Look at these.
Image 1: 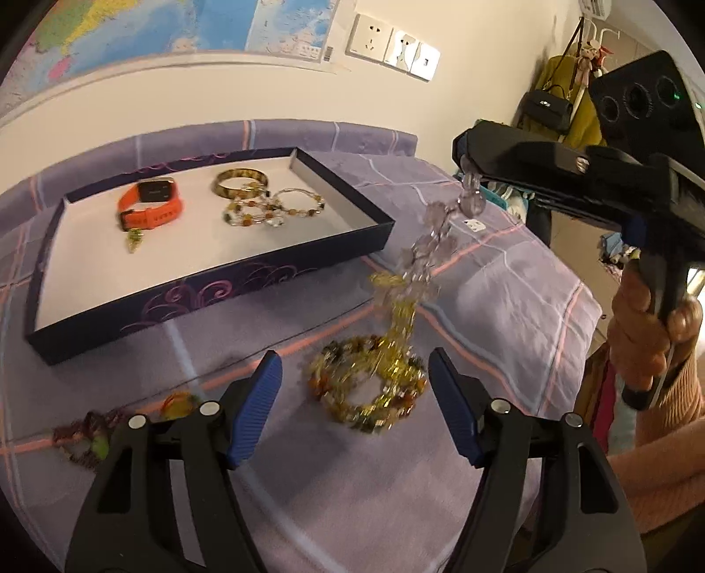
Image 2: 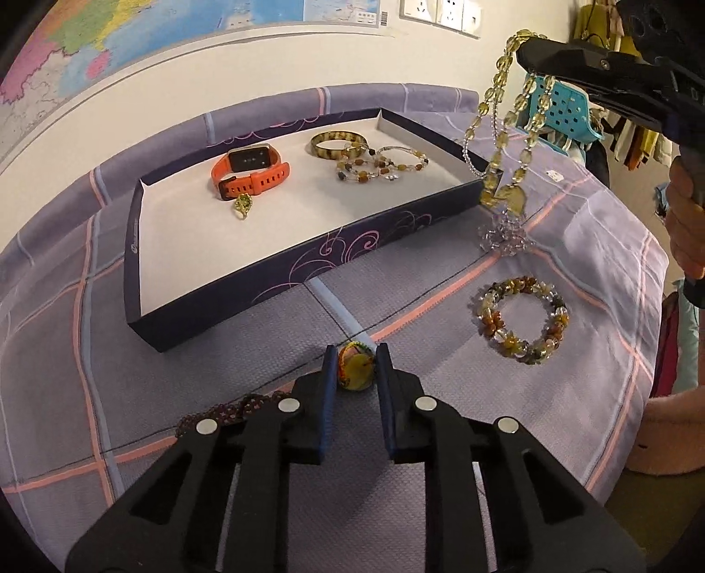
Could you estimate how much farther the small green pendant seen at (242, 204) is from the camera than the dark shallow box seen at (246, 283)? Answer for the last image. 0.062 m
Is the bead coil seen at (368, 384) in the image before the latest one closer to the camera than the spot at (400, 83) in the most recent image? yes
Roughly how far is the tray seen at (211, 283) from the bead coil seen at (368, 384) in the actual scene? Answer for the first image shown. 0.109 m
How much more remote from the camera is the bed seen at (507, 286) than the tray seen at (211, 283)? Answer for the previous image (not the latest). 0.117 m
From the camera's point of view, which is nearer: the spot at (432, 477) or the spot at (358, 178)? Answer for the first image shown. the spot at (432, 477)
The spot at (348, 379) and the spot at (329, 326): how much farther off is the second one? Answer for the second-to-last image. 0.030 m
